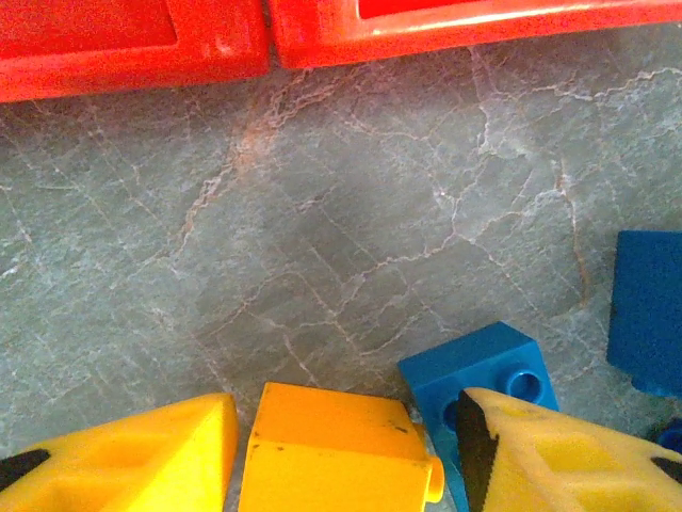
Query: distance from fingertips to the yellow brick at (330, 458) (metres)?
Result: 0.011
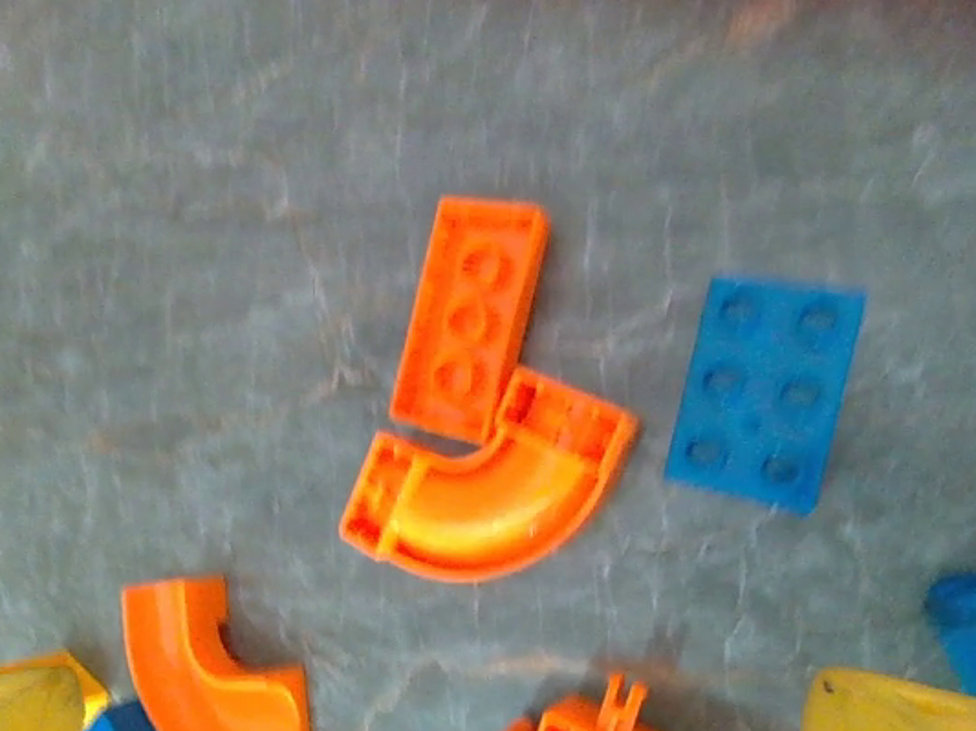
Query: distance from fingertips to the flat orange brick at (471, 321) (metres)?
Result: 0.128
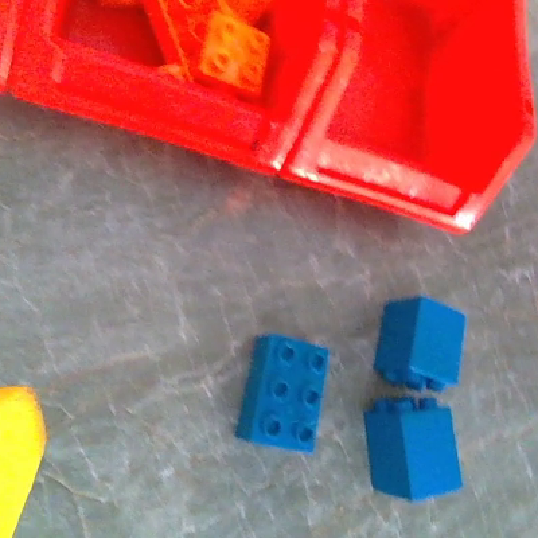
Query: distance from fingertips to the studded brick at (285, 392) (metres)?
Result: 0.151
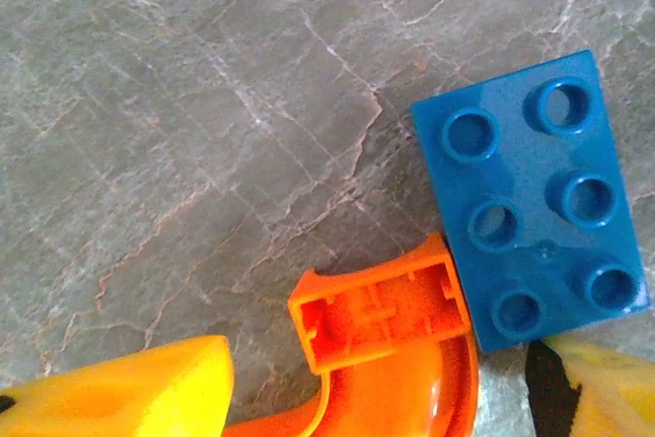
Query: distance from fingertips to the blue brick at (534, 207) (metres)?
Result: 0.045
